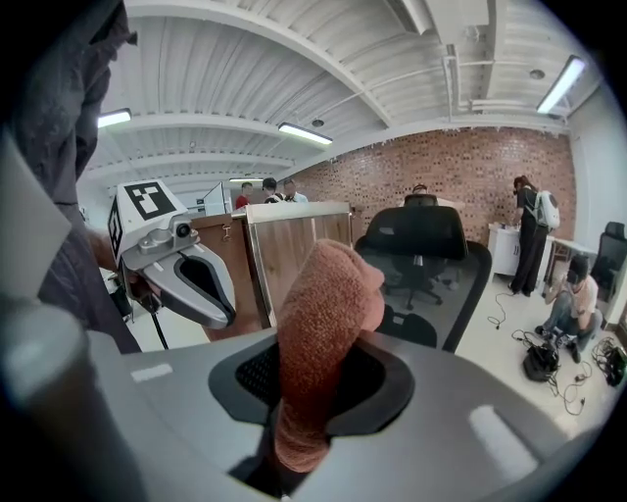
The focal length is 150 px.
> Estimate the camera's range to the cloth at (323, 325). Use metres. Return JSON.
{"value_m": 0.07}
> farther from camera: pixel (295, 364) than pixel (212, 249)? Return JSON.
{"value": false}
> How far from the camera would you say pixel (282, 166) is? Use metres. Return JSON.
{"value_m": 4.29}
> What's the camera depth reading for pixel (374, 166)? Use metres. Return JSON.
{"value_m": 2.76}
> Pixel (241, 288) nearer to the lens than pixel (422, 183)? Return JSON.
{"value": true}
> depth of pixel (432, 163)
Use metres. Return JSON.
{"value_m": 1.99}
